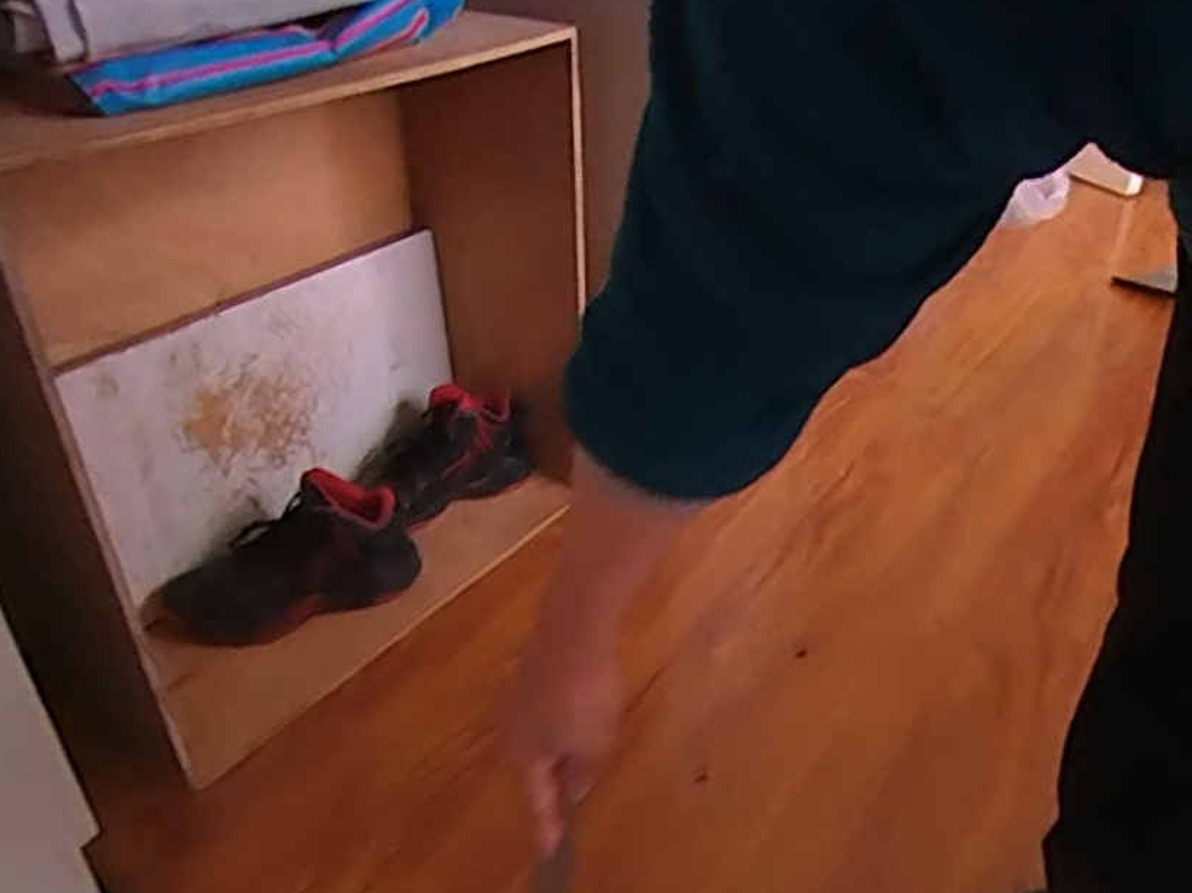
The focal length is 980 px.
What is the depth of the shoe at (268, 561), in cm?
111.3
